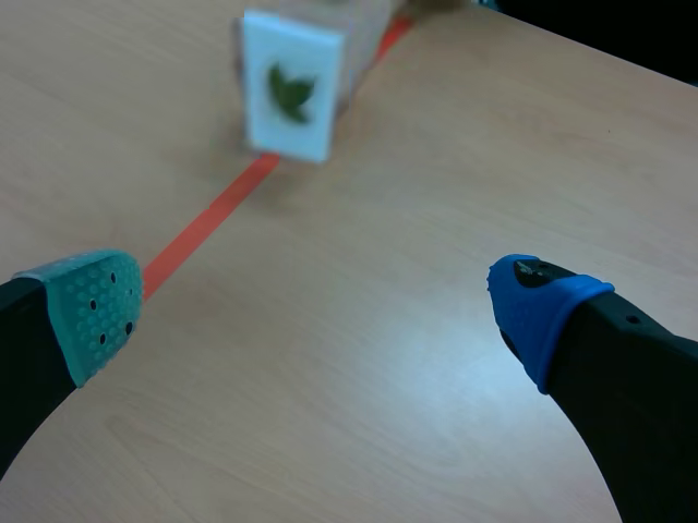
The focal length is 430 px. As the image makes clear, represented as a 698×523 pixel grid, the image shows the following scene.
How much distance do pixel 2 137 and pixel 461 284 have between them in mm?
428

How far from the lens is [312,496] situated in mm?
261

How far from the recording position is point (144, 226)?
348mm

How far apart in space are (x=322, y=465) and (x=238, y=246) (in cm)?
17.7

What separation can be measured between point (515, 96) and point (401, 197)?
0.210 metres

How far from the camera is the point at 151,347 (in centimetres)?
29.8

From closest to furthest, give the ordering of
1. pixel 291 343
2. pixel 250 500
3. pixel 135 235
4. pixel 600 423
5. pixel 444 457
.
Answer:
pixel 600 423
pixel 250 500
pixel 444 457
pixel 291 343
pixel 135 235

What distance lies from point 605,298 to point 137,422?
28.7cm

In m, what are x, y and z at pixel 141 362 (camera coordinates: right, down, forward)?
(-0.148, 0.071, 0.292)

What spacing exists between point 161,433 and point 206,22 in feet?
1.496

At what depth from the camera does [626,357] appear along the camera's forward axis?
0.069 meters

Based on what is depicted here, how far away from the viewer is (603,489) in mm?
277

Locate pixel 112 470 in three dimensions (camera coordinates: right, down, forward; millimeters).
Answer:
(-149, 129, 258)

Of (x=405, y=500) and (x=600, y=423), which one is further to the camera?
(x=405, y=500)

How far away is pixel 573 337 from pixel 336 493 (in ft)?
0.749

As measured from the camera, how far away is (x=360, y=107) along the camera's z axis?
0.446 metres

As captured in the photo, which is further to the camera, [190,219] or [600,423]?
[190,219]

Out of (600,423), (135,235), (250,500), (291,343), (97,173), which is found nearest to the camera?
(600,423)

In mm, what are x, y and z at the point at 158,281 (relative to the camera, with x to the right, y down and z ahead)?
(-151, 17, 324)

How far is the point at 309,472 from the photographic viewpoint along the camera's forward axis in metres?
0.267

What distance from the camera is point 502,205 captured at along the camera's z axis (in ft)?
1.296

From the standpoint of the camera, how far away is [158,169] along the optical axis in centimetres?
37.9

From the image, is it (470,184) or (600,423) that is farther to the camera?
(470,184)
